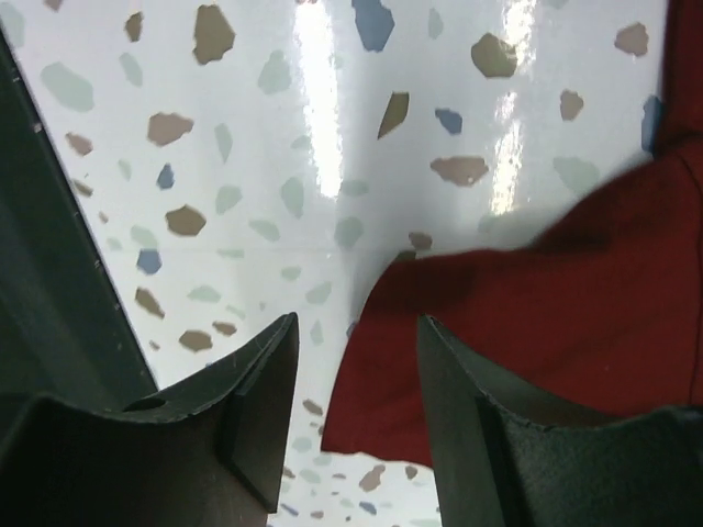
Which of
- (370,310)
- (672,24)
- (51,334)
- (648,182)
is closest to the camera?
(672,24)

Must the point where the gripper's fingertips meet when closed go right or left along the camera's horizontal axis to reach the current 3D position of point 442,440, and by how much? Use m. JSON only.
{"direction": "right", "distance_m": 0.022}

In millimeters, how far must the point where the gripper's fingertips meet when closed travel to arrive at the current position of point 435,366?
39

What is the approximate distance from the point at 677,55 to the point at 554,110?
0.122 ft

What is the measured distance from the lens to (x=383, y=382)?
224mm

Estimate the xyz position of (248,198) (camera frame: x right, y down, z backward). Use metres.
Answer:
(-0.047, -0.030, -0.181)

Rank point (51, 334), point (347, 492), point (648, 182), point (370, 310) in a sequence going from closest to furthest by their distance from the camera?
point (648, 182)
point (370, 310)
point (51, 334)
point (347, 492)

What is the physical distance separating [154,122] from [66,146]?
0.144ft

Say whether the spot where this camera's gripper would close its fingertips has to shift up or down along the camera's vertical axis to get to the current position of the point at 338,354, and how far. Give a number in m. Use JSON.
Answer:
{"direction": "down", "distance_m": 0.025}

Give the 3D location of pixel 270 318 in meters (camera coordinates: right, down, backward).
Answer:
(-0.044, 0.024, -0.214)

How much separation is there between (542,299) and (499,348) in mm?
33

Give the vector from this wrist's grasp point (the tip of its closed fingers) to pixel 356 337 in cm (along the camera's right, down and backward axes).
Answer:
(0.0, 1.5, -6.2)

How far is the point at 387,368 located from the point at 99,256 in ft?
0.497

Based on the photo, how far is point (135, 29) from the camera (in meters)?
0.153

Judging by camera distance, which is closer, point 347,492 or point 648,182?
point 648,182

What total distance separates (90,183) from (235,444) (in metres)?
0.163

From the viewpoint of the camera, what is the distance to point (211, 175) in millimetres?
178

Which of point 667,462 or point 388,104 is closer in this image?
point 667,462

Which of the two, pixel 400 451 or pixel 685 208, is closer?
pixel 685 208

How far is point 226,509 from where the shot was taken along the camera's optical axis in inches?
2.91

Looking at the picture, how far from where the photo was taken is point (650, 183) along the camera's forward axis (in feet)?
0.507

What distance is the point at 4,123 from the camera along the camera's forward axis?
176mm

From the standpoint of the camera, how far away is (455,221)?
17.4 cm

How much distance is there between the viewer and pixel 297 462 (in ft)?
0.898

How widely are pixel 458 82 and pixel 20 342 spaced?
0.873 feet

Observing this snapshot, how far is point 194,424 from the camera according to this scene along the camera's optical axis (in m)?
0.058

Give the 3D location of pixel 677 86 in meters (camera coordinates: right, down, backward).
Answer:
(0.102, -0.059, -0.138)
